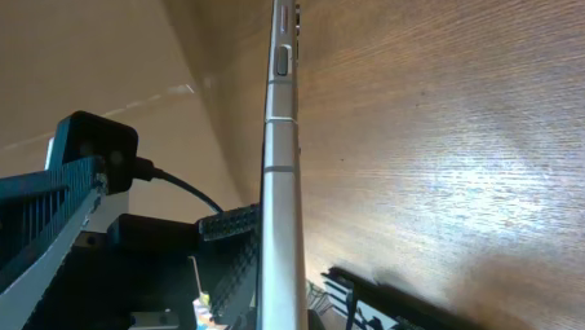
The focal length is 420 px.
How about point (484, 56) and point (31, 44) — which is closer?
point (484, 56)

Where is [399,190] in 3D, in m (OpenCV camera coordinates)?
(0.096, 0.023, 0.378)

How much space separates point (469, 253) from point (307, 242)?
34.3cm

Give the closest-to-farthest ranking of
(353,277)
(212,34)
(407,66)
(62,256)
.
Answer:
(62,256)
(407,66)
(353,277)
(212,34)

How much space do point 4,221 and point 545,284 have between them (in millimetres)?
310

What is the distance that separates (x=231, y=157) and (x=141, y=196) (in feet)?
0.648

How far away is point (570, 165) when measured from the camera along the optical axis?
0.228 meters

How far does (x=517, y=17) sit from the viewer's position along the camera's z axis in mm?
223

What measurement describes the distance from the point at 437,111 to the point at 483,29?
0.071 metres

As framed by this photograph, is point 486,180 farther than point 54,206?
Yes

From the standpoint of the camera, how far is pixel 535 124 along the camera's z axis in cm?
23.8

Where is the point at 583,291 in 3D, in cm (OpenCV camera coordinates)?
(17.5, 7.6, 25.1)

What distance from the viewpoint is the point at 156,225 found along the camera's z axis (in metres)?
0.251

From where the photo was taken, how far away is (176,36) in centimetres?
84.4

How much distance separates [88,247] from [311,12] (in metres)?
0.282

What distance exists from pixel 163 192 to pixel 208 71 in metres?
0.265

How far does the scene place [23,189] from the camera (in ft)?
0.558

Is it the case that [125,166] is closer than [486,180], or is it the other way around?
[125,166]

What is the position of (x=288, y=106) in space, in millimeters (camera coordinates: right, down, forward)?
(-1, -15, 106)

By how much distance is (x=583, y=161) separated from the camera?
221 millimetres

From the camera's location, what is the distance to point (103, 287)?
0.218 m

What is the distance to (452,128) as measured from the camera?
294 mm

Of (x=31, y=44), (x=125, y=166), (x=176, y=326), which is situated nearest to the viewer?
(x=176, y=326)
